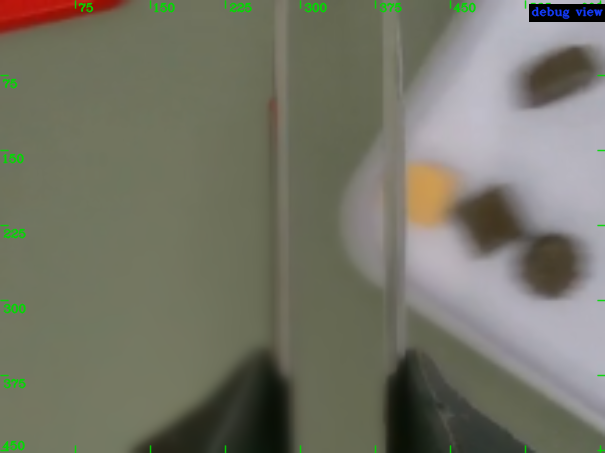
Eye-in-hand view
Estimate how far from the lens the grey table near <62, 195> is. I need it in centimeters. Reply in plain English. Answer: Depth: 36.9 cm.
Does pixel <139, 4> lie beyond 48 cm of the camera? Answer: no
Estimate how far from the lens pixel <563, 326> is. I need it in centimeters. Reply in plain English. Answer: Close to 28.8 cm.
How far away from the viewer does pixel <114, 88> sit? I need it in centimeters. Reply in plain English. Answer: Maybe 36.8 cm.
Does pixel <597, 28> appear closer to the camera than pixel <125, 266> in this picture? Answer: yes
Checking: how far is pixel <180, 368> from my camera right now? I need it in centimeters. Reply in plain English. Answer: The depth is 33.9 cm.
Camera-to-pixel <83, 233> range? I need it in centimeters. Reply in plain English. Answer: Roughly 36.3 cm.
